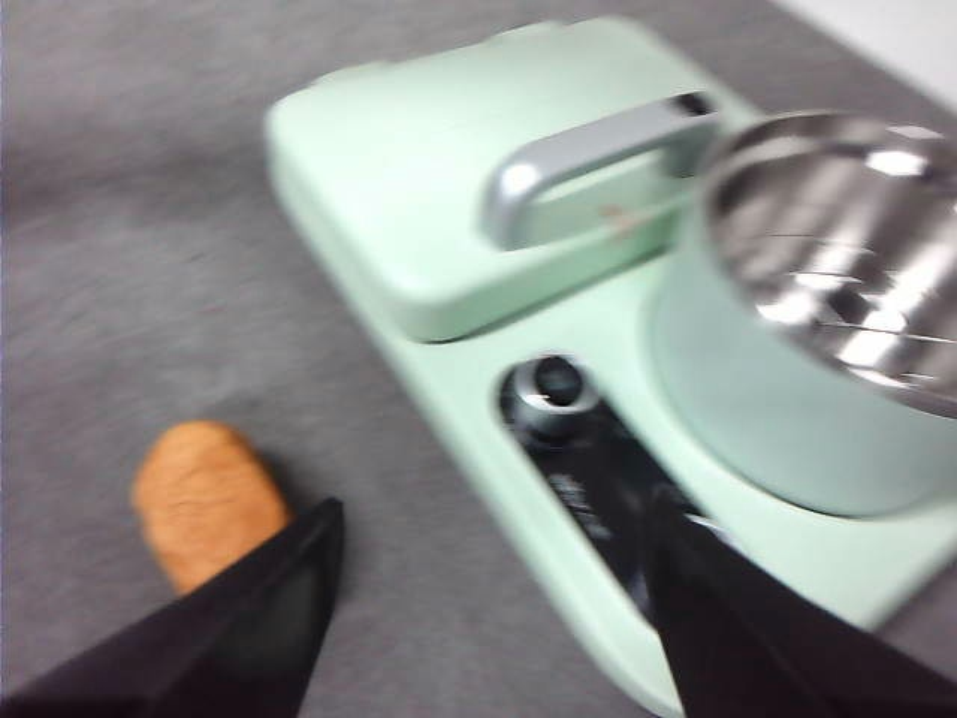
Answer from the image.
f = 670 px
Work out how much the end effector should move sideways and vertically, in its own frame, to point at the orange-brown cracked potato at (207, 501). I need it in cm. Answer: left by 11, then down by 8
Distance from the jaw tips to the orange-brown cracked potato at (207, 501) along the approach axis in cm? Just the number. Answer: 12
